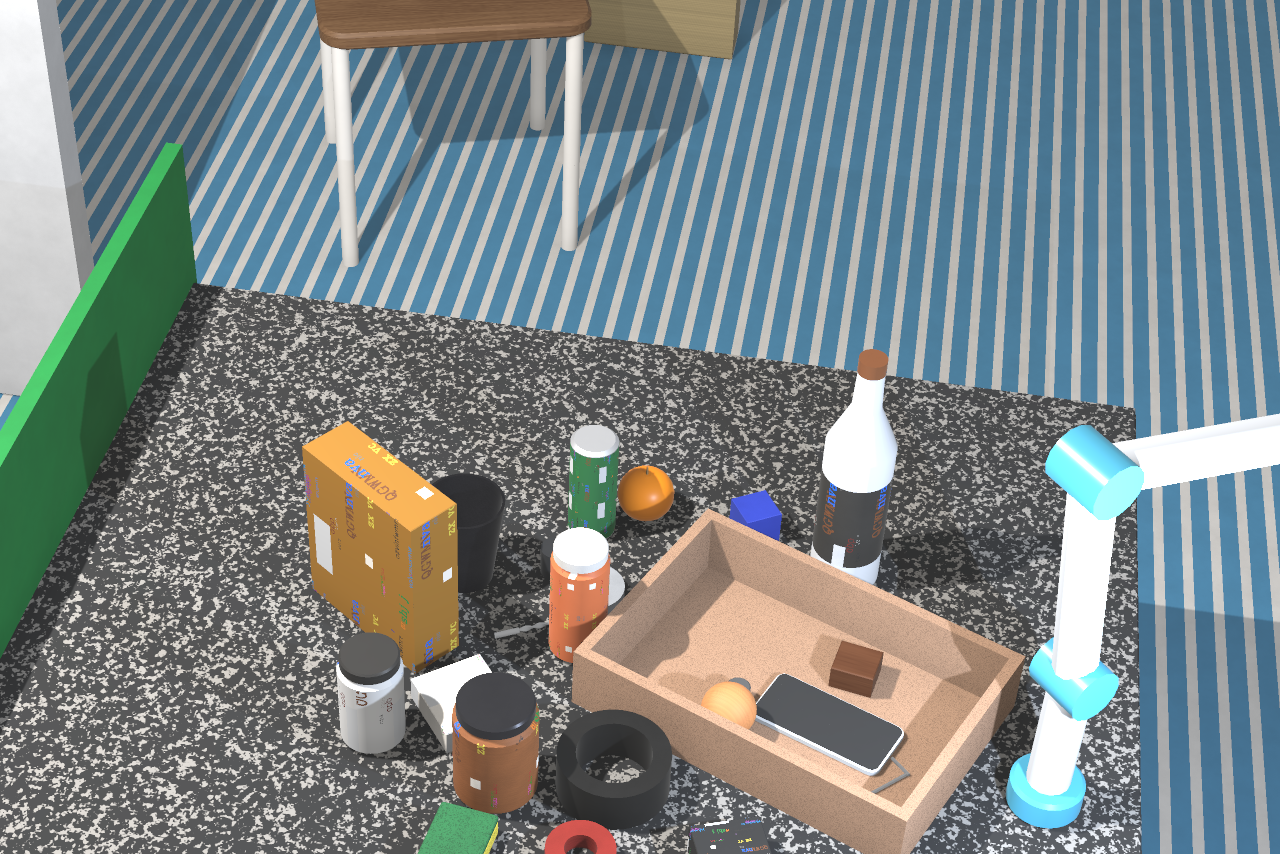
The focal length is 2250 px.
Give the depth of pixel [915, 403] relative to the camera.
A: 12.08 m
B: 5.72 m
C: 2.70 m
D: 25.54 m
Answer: C
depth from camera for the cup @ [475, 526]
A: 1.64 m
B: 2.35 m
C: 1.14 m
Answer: B
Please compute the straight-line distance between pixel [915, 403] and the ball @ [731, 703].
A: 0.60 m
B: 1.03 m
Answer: A
